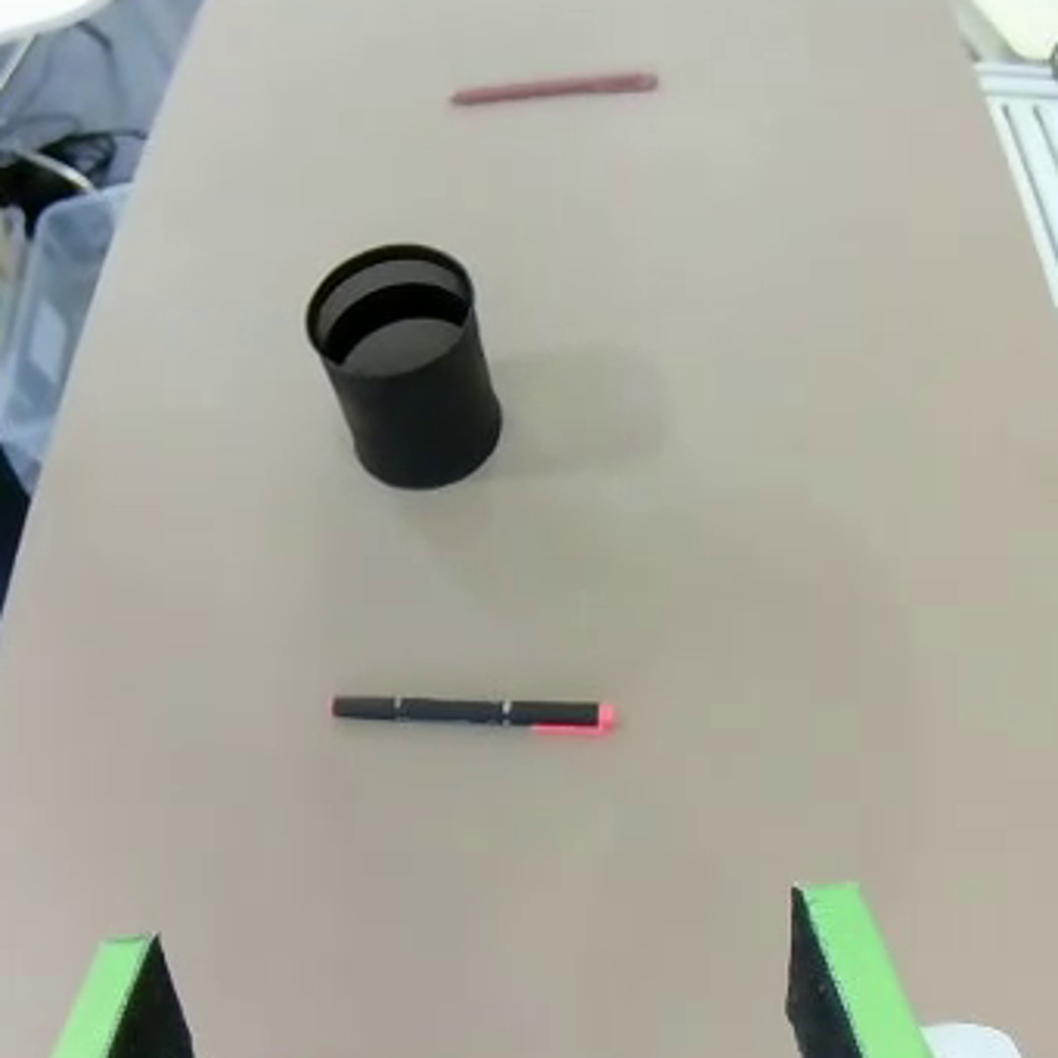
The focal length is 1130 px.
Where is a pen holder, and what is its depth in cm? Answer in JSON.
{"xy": [389, 318], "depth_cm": 56.7}
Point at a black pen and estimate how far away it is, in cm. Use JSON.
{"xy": [535, 715], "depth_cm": 52.1}
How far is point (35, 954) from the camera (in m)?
0.515
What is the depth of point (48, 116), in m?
2.319
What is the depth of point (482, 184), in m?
0.683
